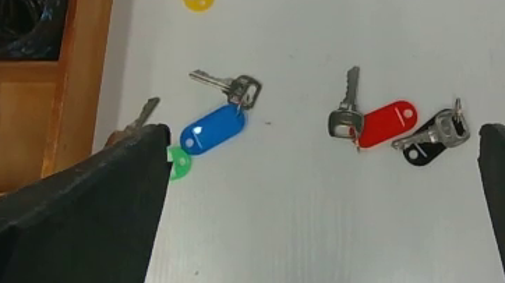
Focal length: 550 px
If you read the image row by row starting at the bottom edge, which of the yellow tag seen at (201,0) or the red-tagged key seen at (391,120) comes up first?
the red-tagged key

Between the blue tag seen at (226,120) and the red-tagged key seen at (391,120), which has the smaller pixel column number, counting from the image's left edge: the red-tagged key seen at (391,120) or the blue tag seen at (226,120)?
the blue tag

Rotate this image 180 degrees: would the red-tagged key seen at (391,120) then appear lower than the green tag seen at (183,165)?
yes

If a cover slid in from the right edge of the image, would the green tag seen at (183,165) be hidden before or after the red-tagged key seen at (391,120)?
after

